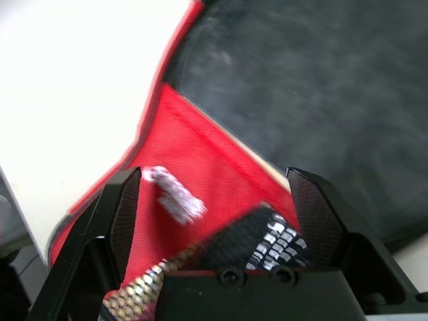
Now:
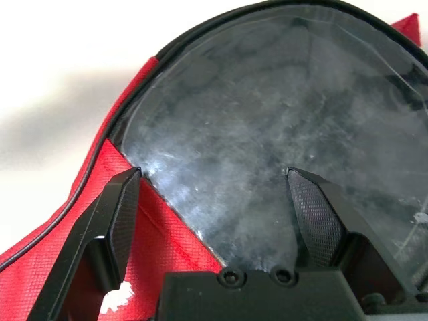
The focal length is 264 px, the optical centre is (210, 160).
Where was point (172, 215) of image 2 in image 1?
[232, 143]
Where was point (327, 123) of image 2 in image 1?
[374, 49]
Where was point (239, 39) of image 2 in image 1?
out of view
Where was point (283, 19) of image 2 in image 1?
out of view
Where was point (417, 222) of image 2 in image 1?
out of view
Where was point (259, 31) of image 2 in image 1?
out of view
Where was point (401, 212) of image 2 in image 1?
out of view
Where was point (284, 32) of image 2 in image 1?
out of view
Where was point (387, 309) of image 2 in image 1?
on the gripper
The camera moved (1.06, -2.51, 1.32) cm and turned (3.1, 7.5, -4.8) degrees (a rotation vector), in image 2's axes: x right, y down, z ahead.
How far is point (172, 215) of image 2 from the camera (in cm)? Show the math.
Match in image 1: (232, 143)
Lens distortion: small
Corrected for the turn = (232, 143) rotated by (-3.1, -7.5, 4.8) degrees = (198, 158)
Shift in y = 158 - 215 = -57 px
Pixels from centre = 158 - 160 = -2 px
Depth = (focal length · move down - pixels from centre · move ahead) / shift = (264 · (-2.51) - (-2) · 1.32) / (-57) = (-662.64 - (-2.64)) / (-57) = -660 / (-57) = 11.6 cm
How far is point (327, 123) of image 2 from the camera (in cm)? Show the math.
Match in image 1: (374, 49)
Lens distortion: small
Corrected for the turn = (374, 49) rotated by (-3.1, -7.5, 4.8) degrees = (334, 84)
Shift in y = 84 - 123 = -39 px
Pixels from centre = 84 - 160 = -76 px
Depth = (focal length · move down - pixels from centre · move ahead) / shift = (264 · (-2.51) - (-76) · 1.32) / (-39) = (-662.64 - (-100.32)) / (-39) = -562.32 / (-39) = 14.4 cm
